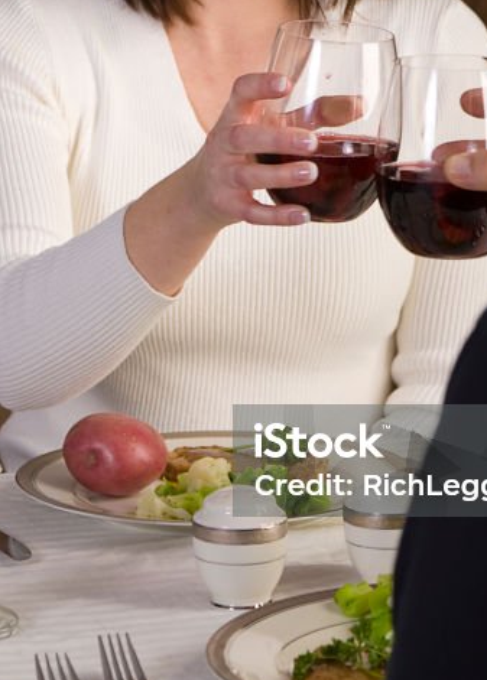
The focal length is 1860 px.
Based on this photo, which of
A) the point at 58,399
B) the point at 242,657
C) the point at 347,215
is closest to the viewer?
the point at 242,657

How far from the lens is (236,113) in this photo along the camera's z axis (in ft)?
4.22

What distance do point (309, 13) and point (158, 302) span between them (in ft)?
1.82

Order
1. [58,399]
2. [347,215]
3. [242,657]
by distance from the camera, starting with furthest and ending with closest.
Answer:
1. [58,399]
2. [347,215]
3. [242,657]

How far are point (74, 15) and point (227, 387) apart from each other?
1.41 ft

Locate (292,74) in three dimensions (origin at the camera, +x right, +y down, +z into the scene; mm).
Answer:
(33, -176, 1227)

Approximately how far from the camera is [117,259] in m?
1.59

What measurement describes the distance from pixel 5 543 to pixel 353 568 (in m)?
0.25

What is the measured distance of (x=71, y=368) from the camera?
1690 mm

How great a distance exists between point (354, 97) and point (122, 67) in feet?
2.60

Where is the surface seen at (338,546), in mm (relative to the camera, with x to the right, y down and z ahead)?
(69, 149, 1357)

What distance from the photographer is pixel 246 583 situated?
3.97 feet

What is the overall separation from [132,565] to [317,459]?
0.69ft

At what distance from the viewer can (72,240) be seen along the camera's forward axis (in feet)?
5.43

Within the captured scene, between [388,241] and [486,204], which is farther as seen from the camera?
[388,241]

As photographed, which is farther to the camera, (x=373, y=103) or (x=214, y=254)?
(x=214, y=254)

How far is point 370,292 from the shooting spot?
77.4 inches

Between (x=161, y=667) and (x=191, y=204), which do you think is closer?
(x=161, y=667)

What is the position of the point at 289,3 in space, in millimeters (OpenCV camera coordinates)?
(51, -372, 2035)

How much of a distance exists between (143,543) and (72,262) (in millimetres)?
350

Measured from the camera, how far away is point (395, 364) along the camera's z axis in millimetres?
2018

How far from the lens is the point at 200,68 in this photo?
2003 millimetres

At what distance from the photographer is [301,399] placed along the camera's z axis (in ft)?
6.23
